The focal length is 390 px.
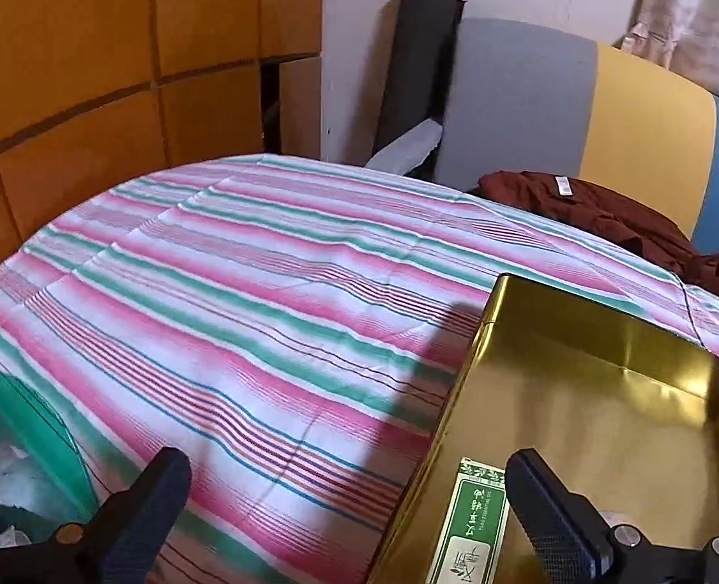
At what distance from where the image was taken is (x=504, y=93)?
2.844 ft

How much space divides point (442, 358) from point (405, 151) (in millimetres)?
567

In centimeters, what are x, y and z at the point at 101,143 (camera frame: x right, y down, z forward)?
(-46.2, -28.7, 56.7)

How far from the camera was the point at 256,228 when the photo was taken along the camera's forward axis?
0.437m

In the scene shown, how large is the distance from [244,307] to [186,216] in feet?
0.713

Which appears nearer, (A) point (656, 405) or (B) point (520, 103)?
(A) point (656, 405)

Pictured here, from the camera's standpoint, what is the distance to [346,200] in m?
0.499

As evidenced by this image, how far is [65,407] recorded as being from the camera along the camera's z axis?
8.73 inches

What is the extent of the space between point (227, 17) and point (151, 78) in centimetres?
28.1

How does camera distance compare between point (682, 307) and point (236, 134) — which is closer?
point (682, 307)

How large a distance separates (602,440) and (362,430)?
17.2cm

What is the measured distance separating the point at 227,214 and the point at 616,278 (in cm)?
47.9

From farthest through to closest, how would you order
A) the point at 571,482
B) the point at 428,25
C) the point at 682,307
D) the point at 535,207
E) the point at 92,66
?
the point at 428,25, the point at 535,207, the point at 92,66, the point at 682,307, the point at 571,482

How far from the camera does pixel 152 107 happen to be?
25.80 inches

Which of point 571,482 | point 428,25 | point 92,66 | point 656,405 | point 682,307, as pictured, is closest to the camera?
point 571,482

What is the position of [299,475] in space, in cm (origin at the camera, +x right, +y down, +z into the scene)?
(-3.4, 10.3, 20.2)

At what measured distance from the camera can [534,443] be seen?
0.733ft

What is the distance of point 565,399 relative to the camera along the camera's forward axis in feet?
0.827

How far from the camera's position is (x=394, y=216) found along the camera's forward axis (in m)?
0.467

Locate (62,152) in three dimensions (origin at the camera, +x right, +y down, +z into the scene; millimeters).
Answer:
(-493, -254, 491)

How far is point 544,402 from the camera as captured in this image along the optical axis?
9.85 inches

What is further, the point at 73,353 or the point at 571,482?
the point at 73,353

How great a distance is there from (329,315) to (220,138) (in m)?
0.774
